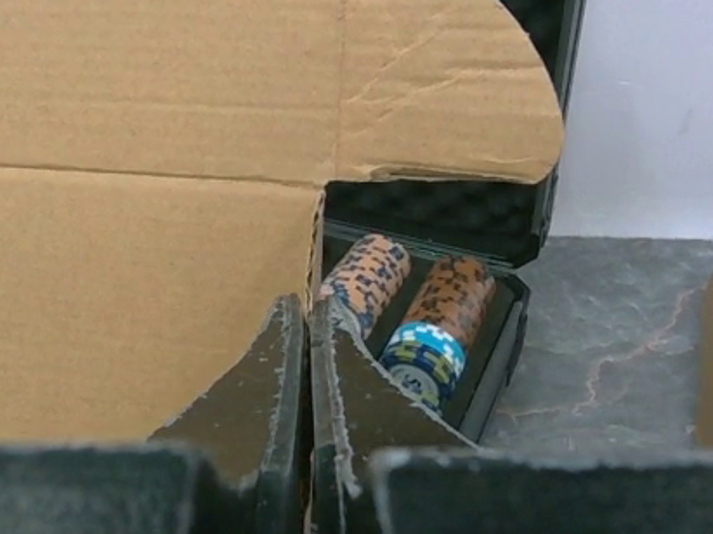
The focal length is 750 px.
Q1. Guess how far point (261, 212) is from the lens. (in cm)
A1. 17.0 cm

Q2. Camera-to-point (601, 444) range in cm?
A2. 41.0 cm

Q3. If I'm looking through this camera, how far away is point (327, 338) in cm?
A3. 11.6 cm

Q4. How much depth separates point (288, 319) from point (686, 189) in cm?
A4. 44.7 cm

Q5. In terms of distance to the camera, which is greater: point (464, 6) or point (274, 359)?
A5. Point (464, 6)

